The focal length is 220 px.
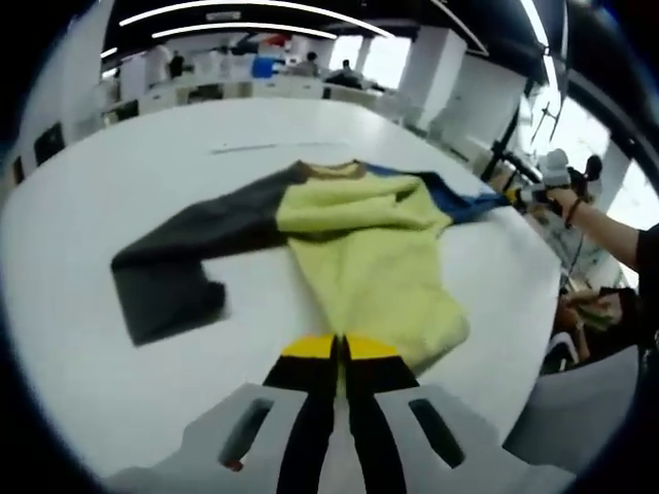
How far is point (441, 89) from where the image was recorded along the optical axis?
308.9cm

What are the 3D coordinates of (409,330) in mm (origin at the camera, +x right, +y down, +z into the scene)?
(48, 60, 133)

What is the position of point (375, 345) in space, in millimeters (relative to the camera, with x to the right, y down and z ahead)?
(18, 50, 96)

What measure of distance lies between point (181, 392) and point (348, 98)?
3290mm

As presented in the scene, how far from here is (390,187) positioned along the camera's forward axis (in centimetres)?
28.9

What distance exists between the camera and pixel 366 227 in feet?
0.742

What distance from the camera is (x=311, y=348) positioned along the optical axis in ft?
0.312

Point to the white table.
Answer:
(124,350)

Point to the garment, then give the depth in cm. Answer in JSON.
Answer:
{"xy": [351, 242], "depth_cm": 19.8}

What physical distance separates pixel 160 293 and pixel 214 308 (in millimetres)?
53

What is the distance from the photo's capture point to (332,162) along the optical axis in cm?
38.2

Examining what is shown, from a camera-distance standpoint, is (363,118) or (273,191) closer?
(273,191)

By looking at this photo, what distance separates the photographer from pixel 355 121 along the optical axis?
67.6cm

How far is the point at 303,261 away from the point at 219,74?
7.727 ft

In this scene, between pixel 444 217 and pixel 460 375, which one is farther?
pixel 444 217

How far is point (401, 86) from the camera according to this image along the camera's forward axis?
3732 mm

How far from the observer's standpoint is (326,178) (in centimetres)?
32.1

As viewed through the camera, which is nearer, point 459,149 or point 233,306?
point 233,306

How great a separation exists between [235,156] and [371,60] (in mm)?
5870
